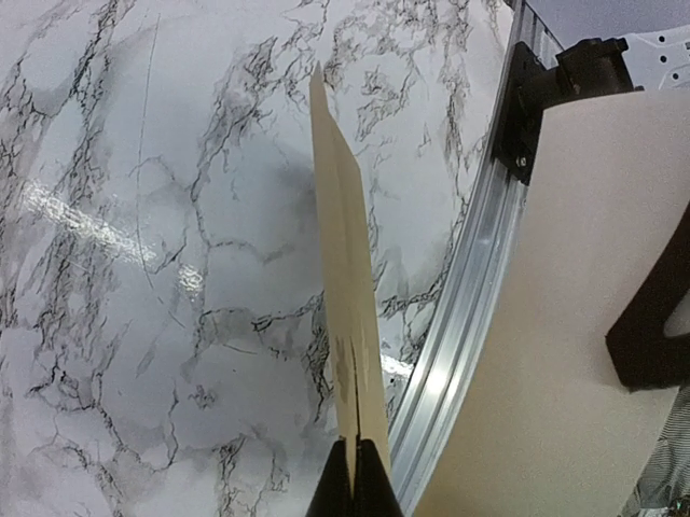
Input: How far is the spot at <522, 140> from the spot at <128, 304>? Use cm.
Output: Roughly 38.9 centimeters.
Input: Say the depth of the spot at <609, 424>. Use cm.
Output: Roughly 7.0 centimeters.
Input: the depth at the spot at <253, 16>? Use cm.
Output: Roughly 21.8 centimeters.
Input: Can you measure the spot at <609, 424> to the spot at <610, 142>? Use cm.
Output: Roughly 7.6 centimeters.
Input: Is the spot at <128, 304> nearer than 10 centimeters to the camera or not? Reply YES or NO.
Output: NO.
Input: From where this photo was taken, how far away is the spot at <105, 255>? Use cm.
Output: Roughly 17.7 centimeters.
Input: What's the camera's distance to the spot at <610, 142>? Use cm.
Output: Roughly 8.1 centimeters.
